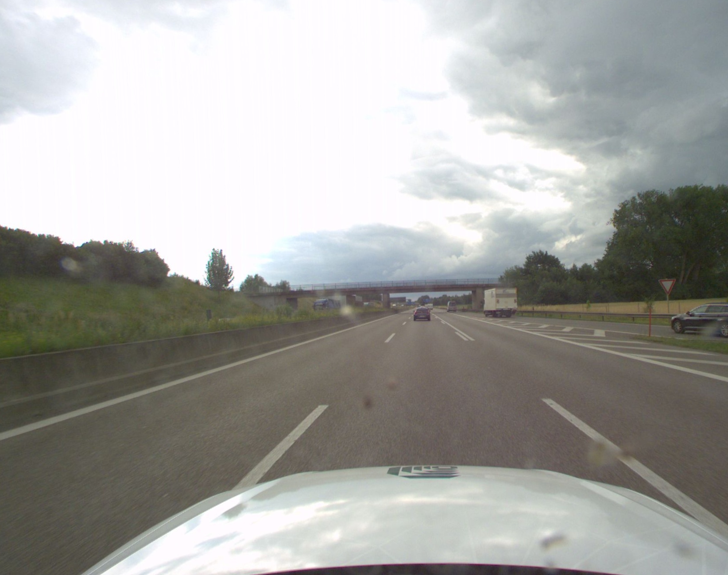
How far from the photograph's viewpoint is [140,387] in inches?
370

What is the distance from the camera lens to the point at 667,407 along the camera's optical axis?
18.2 ft

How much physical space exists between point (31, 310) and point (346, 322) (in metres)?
28.6

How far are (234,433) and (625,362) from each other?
31.1 feet

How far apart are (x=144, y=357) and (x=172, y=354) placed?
38.6 inches

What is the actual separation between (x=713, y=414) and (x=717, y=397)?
131cm

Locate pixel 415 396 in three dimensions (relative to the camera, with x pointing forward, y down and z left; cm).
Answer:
(717, 182, -91)

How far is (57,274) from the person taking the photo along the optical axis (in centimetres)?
5414

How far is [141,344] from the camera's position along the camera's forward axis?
9778mm

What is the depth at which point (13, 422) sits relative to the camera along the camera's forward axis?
666cm

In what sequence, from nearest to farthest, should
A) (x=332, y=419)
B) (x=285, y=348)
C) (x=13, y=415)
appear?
1. (x=332, y=419)
2. (x=13, y=415)
3. (x=285, y=348)

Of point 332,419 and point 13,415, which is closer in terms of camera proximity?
point 332,419

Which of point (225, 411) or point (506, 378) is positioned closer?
point (225, 411)

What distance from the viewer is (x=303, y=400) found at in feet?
23.6

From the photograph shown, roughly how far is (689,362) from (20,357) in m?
13.4

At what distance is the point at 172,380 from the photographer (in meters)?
10.1

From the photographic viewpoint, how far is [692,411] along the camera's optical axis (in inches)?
208

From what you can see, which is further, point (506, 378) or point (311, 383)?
point (311, 383)

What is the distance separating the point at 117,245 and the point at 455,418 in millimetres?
70293

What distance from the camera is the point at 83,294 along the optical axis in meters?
52.2

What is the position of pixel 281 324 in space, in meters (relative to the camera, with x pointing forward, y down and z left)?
(18.84, 1.57, 3.33)

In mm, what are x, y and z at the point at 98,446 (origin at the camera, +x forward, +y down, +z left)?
(5316, 1820, 3007)

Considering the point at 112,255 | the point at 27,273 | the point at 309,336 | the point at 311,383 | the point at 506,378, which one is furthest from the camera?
the point at 112,255
